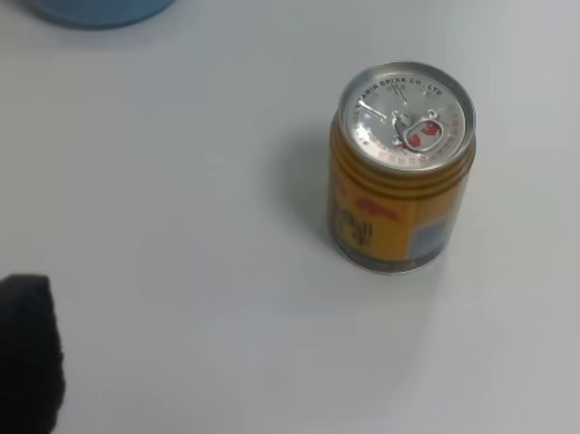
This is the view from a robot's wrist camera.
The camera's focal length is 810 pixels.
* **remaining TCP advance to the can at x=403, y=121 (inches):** 9
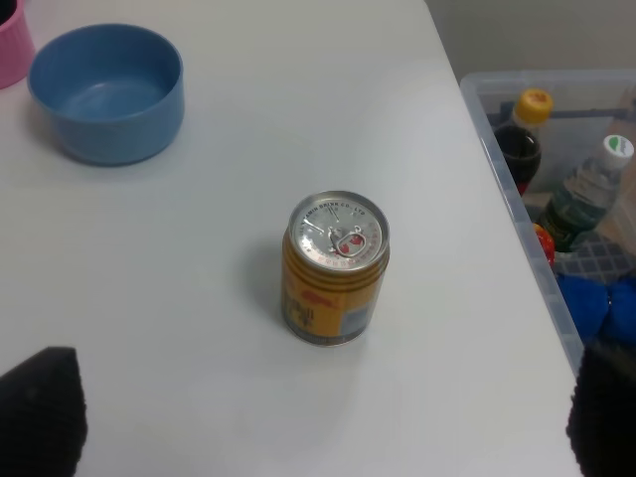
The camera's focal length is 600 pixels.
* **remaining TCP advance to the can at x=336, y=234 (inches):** 9
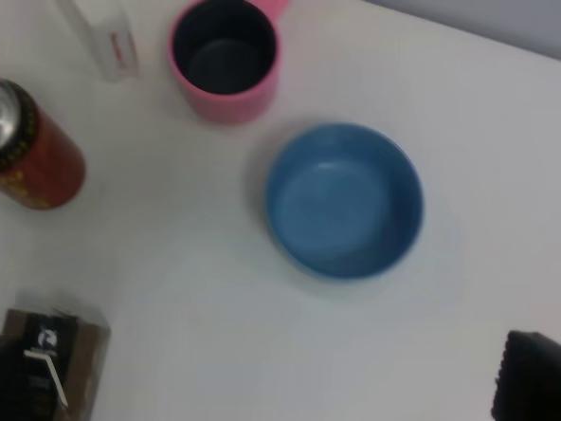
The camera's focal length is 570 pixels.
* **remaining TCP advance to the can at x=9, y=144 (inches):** 10
